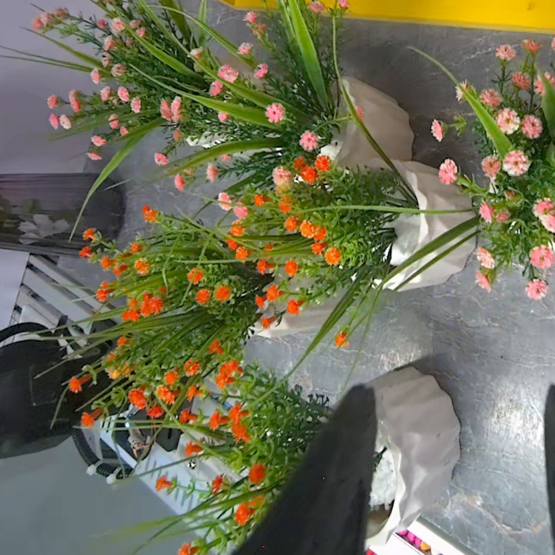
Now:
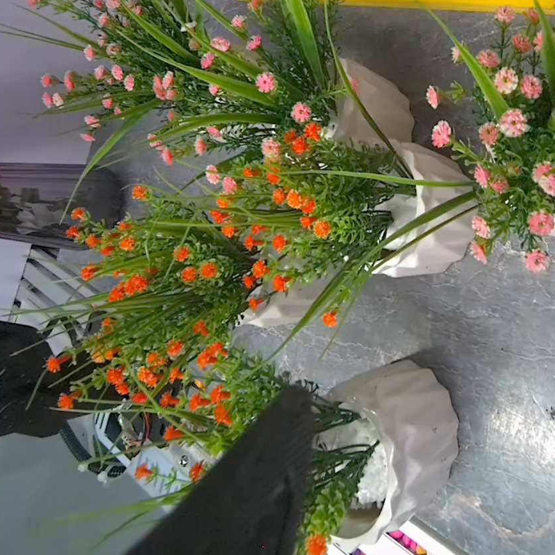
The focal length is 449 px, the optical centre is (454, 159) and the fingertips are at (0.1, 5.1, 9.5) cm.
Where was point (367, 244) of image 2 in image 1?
[373, 263]
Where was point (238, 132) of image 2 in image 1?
[246, 157]
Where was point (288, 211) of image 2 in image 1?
[301, 240]
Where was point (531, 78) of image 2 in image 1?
[532, 119]
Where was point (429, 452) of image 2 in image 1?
[433, 457]
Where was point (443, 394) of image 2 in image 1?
[445, 400]
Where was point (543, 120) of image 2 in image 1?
[542, 153]
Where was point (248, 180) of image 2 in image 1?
[259, 207]
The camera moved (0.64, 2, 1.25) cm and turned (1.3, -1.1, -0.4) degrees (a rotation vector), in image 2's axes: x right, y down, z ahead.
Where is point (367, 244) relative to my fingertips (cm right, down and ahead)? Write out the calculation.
In image 1: (373, 263)
Lens distortion: small
Corrected for the turn = (373, 263) rotated by (-1.3, 1.1, 0.4) degrees = (381, 273)
Shift in y = 273 - 244 = 29 px
Pixels from centre = 273 - 159 = 114 px
Depth = (focal length × move down - pixels from centre × move ahead) / shift = (449 × 2 - 114 × 1.25) / 29 = (898 - 142.5) / 29 = 755.5 / 29 = 26.1 cm
Right of the camera ≈ -5.1 cm
Down from the camera ≈ 4.6 cm
Offset = (right, down, depth) - fingertips = (-5.1, 4.6, 26.1) - (0.1, 5.1, 9.5) = (-5.2, -0.5, 16.6) cm
Would closing now pinch that exact spot? no
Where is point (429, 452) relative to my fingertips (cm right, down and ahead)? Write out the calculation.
In image 1: (433, 457)
Lens distortion: small, but non-square pixels can throw off triangulation
Estimated depth ≈ 28.9 cm
Right of the camera ≈ -1.7 cm
Down from the camera ≈ 17.6 cm
Offset = (right, down, depth) - fingertips = (-1.7, 17.6, 28.9) - (0.1, 5.1, 9.5) = (-1.8, 12.5, 19.4) cm
Would closing now pinch that exact spot? no
